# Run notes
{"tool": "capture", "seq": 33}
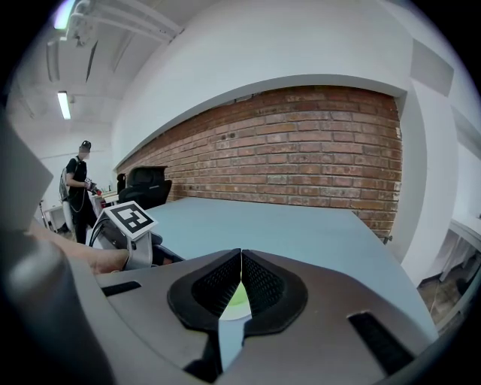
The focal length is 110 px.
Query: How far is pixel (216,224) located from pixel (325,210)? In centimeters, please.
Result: 52.9
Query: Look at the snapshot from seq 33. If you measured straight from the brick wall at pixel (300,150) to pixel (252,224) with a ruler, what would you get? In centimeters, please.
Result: 45.5
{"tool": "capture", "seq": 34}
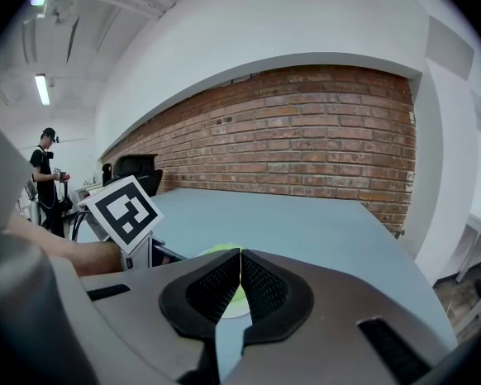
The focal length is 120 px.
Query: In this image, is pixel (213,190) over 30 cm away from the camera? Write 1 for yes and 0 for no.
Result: 1
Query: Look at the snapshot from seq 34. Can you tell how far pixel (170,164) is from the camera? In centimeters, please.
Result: 97.2
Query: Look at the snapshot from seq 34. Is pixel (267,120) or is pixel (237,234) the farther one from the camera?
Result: pixel (267,120)
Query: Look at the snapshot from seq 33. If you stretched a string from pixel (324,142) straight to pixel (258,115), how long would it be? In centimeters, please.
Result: 39.6
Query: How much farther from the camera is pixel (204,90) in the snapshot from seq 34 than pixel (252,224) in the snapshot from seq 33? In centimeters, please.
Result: 22.6
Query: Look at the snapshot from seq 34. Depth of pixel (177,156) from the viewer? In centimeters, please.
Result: 91.6
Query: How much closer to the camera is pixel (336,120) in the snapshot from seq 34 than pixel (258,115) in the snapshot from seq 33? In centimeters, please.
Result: 15.4
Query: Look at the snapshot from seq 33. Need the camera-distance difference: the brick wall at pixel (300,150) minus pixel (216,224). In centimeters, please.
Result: 8.4
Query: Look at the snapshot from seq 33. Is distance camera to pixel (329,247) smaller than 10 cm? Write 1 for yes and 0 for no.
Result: 0
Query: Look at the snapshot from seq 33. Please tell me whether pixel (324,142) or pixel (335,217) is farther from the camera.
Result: pixel (324,142)
